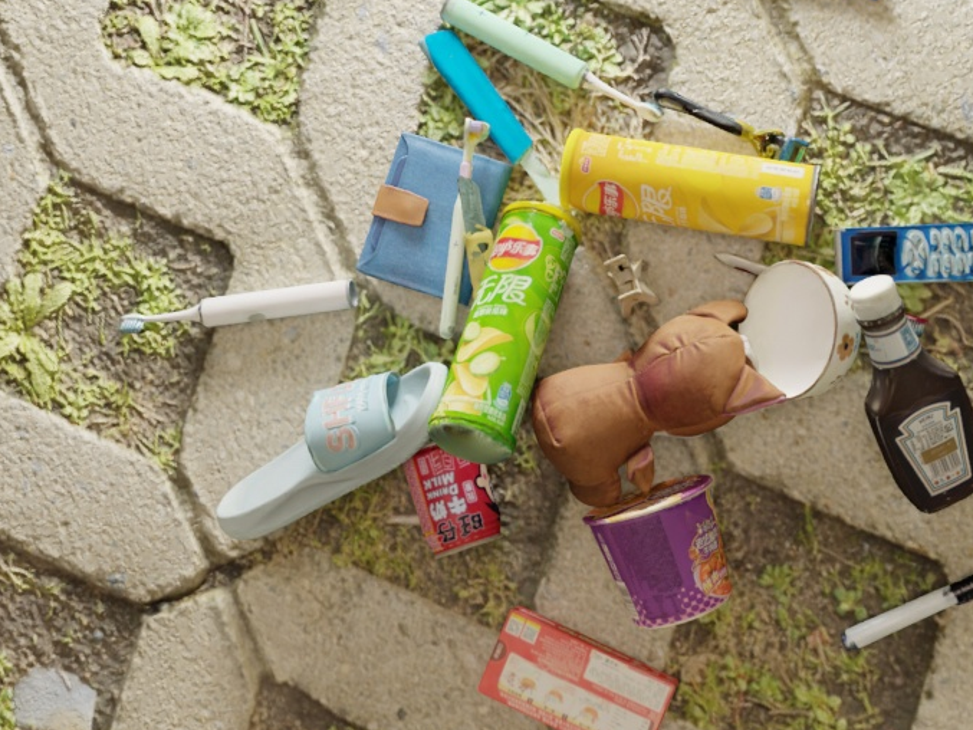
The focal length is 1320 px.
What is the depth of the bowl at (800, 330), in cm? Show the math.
Opposite edges: (794, 259), (794, 398)
Physical size across the line of sight ≈ 11.3 cm
Size in pixels = 398 − 259 = 139 px
Distance = focal length × physical size / size in pixels = 1320 × 11.3 / 139 = 107.3 cm
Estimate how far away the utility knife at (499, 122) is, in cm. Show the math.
Opposite edges: (431, 33), (560, 202)
Physical size across the line of sight ≈ 18.8 cm
Size in pixels = √((560 − 431)² + (202 − 33)²) = 213 px
Distance = focal length × physical size / size in pixels = 1320 × 18.8 / 213 = 116.5 cm
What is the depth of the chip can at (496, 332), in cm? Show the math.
Opposite edges: (548, 202), (466, 460)
Physical size across the line of sight ≈ 22.0 cm
Size in pixels = √((548 − 466)² + (460 − 202)²) = 271 px
Distance = focal length × physical size / size in pixels = 1320 × 22.0 / 271 = 107.2 cm
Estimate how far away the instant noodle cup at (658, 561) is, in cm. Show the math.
Opposite edges: (654, 486), (707, 614)
Physical size across the line of sight ≈ 11.2 cm
Size in pixels = √((707 − 654)² + (614 − 486)²) = 139 px
Distance = focal length × physical size / size in pixels = 1320 × 11.2 / 139 = 106.4 cm
